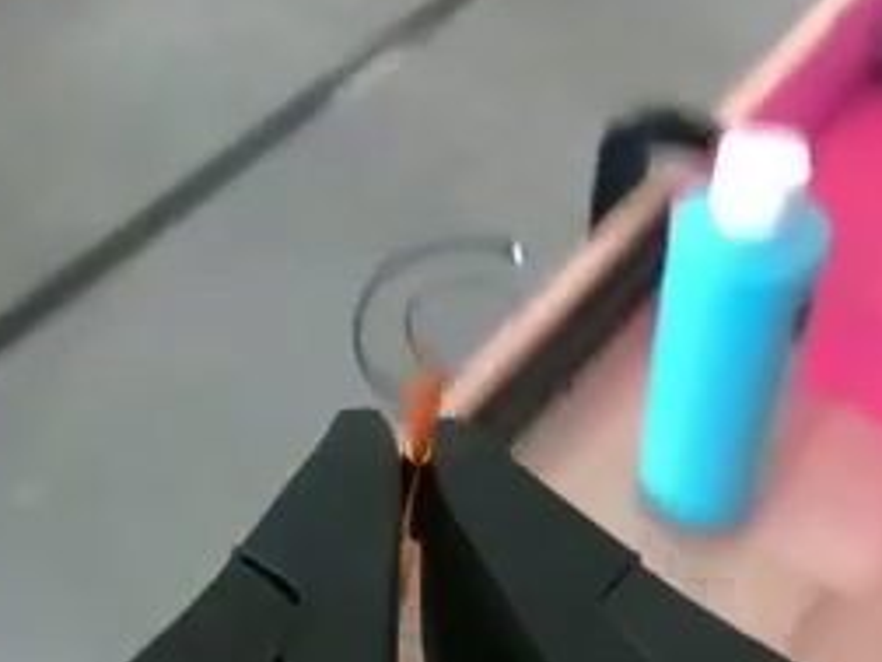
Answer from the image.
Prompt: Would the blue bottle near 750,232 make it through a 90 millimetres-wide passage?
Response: yes

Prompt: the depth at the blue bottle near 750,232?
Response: approx. 14.0 inches

